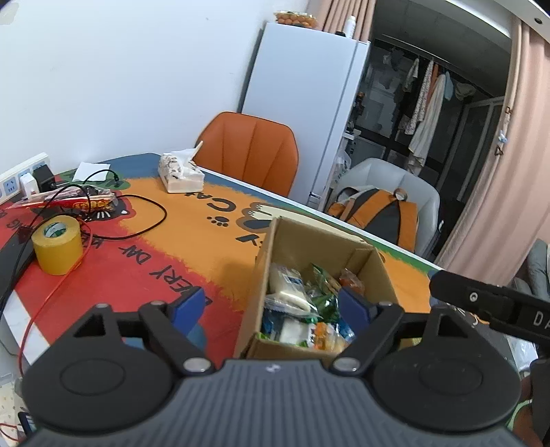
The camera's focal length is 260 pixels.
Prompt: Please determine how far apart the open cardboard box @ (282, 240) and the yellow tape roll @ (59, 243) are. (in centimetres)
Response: 31.0

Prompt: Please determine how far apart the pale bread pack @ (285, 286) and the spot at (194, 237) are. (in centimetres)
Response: 22.4

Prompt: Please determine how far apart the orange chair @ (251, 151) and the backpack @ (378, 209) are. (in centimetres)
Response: 63.2

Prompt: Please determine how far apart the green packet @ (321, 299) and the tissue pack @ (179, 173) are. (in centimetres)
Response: 41.9

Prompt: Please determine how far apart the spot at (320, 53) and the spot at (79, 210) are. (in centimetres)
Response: 117.4

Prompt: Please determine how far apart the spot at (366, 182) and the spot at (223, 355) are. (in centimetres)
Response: 96.9

